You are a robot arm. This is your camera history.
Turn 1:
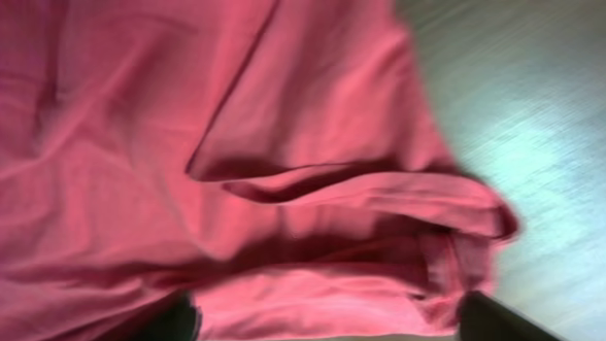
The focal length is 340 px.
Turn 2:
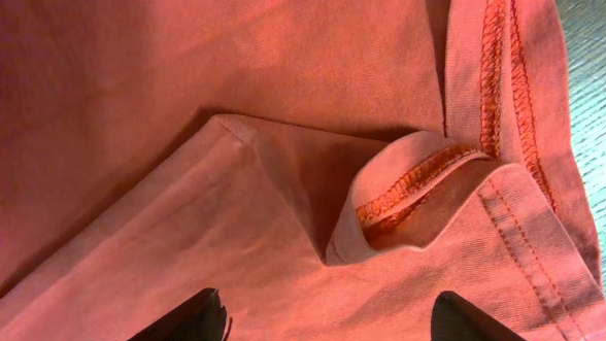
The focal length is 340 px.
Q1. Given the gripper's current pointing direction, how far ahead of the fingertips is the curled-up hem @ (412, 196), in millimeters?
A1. 33mm

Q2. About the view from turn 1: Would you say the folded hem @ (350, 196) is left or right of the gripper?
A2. right

